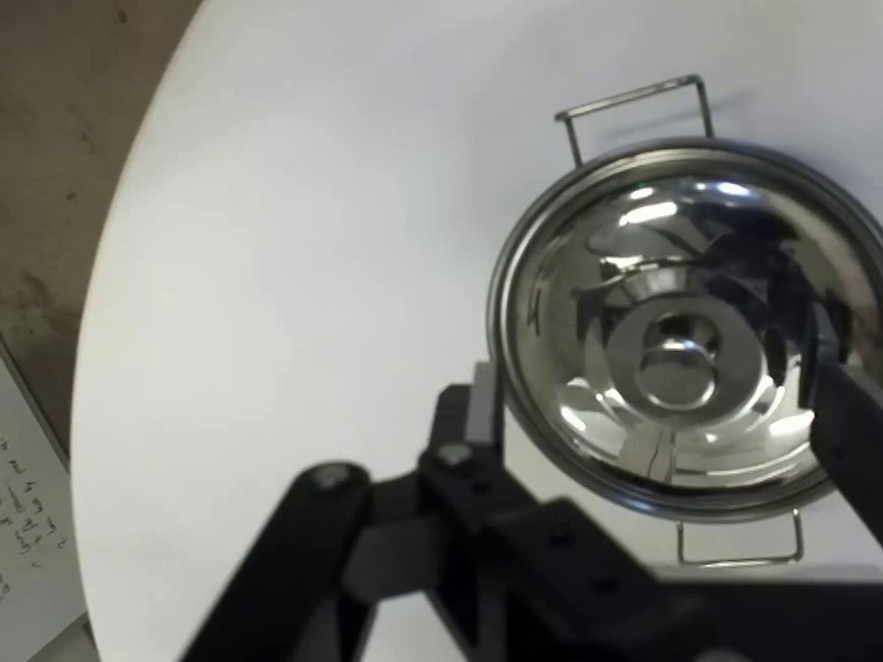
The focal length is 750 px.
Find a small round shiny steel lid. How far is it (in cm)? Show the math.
Location: (645, 350)
Edge pixels: (577, 479), (817, 173)
Size in the image = √((817 − 577)² + (479 − 173)²) = 389 px
Actual size ≈ 10.3 cm
Distance = focal length × actual size / size in the image = 750 × 10.3 / 389 = 19.9 cm
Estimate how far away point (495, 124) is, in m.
0.216
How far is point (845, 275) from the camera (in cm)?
17.8
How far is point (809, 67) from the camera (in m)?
0.182
